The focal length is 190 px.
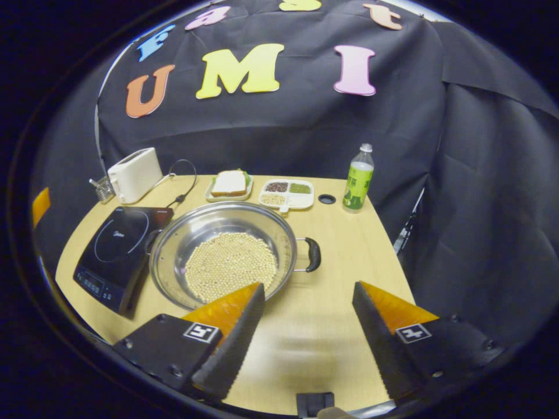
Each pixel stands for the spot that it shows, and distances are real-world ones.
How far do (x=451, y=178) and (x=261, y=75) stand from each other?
2.914 feet

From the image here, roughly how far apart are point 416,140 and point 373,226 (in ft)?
1.756

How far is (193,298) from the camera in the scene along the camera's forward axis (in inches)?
10.78

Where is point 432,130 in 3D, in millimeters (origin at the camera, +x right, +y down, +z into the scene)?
(636, -402, 534)

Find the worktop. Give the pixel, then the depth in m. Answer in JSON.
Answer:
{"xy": [336, 244], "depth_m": 0.399}

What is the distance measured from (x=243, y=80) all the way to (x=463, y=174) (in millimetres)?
952

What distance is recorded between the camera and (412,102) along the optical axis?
49.4cm

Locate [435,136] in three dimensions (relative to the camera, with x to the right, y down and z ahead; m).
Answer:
(0.660, -0.379, 0.544)

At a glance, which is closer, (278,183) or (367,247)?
(367,247)

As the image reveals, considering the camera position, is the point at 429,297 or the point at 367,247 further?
the point at 429,297

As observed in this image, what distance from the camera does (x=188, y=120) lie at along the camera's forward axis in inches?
26.29

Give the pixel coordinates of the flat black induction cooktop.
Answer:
[117, 247]

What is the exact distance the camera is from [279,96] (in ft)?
1.981

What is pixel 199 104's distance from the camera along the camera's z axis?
0.623 metres

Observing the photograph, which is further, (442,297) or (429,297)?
(429,297)

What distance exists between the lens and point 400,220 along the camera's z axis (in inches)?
34.49

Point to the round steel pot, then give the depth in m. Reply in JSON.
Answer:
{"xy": [190, 233], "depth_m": 0.392}

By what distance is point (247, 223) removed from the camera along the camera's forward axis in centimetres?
42.1

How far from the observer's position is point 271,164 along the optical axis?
78.5 centimetres

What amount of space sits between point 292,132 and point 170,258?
2.121ft
